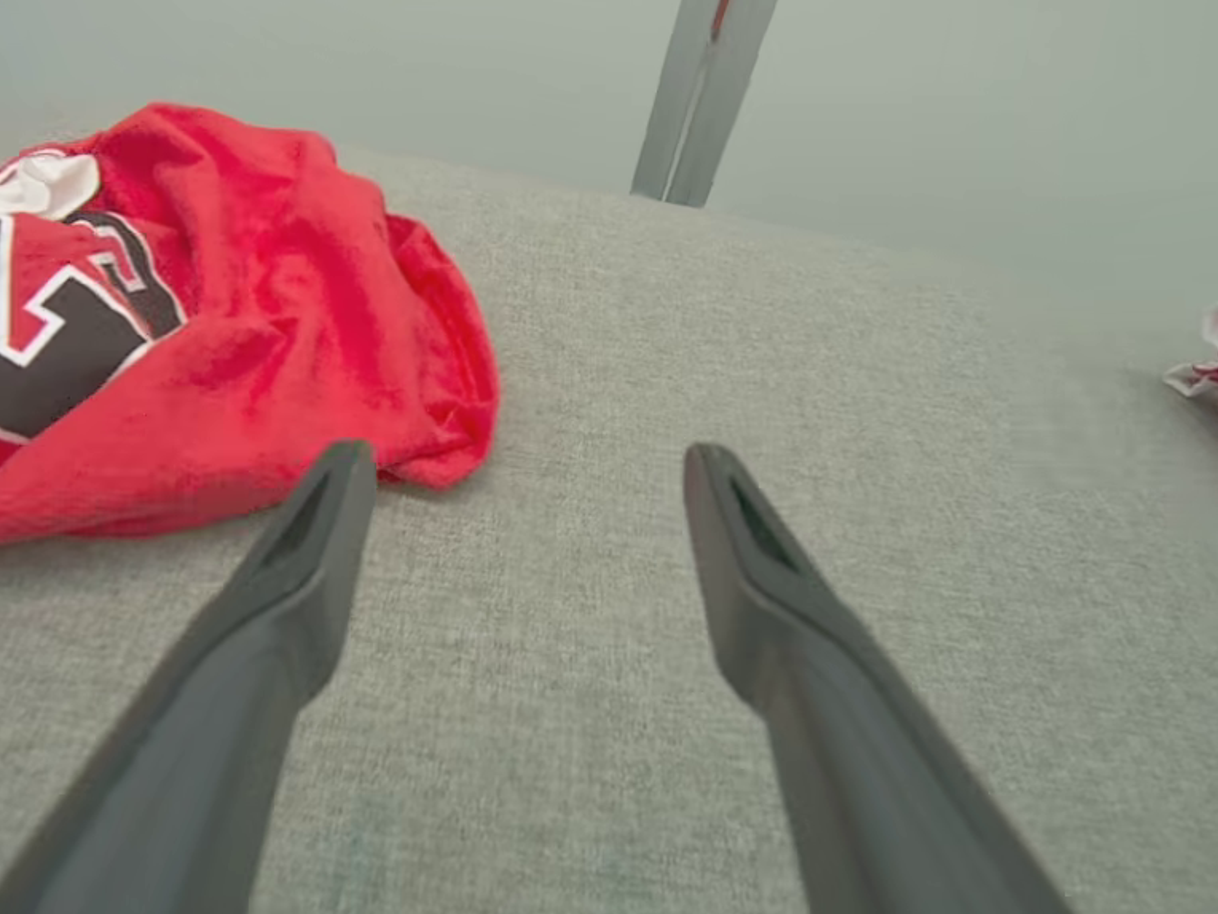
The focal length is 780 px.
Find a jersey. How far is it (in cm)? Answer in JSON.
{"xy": [201, 337], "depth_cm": 19.0}
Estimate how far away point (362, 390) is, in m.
0.21
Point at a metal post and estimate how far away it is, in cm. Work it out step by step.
Location: (710, 53)
Edges: (676, 18), (760, 46)
Apparent size = sqrt((760 - 676)^2 + (46 - 18)^2) = 89 px
Physical size: about 7.6 cm
Depth = focal length * physical size / apparent size = 780 * 7.6 / 89 = 66.6 cm
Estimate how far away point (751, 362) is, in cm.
28.1
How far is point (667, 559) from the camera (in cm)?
20.5
